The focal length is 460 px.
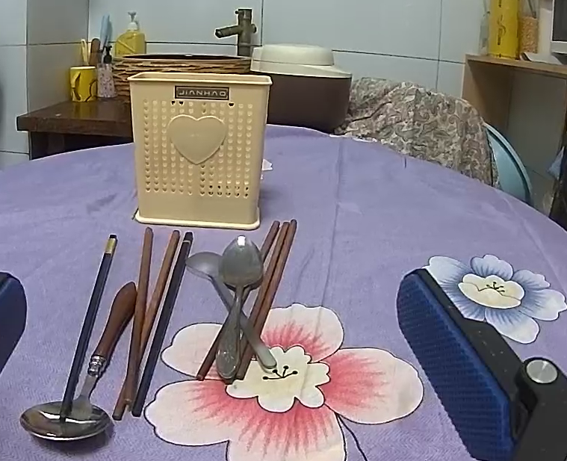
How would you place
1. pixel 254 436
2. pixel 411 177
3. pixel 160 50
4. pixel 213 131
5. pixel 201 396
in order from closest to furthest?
pixel 254 436, pixel 201 396, pixel 213 131, pixel 411 177, pixel 160 50

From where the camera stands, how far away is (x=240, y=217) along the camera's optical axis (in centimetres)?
48.2

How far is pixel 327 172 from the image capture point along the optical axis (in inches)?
26.75

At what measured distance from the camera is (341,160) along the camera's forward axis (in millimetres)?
731

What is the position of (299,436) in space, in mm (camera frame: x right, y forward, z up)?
(12, 236, -114)

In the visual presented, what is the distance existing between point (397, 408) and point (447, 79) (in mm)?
1389

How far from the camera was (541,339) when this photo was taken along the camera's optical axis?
12.42 inches

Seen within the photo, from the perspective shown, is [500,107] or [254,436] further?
[500,107]

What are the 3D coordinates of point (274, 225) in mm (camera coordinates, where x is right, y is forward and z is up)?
(-9, 486, 6)

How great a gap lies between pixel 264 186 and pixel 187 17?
3.242 ft

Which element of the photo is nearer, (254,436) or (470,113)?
(254,436)

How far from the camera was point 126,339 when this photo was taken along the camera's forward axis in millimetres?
298

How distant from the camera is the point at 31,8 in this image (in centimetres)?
96.6

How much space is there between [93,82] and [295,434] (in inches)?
51.24

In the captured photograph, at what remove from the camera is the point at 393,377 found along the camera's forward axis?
0.935ft

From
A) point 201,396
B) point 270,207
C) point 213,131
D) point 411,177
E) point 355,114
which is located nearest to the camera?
point 201,396

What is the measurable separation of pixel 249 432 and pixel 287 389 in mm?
43

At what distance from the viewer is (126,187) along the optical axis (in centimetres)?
55.6

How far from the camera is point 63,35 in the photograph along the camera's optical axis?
1168 millimetres

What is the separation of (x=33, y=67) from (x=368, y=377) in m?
1.163

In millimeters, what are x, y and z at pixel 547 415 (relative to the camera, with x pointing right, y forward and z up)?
(46, 65, -33)

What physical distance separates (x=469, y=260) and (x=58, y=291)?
0.380m

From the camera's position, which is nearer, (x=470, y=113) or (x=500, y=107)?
(x=470, y=113)
